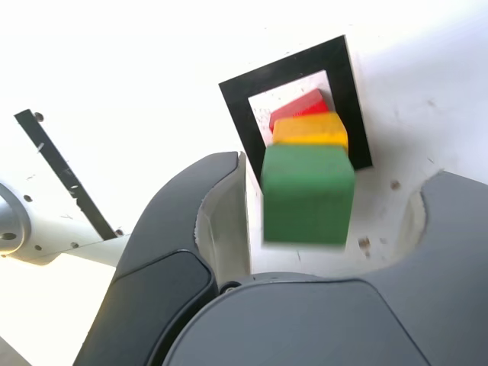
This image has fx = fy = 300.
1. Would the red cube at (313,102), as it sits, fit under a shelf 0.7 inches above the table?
no
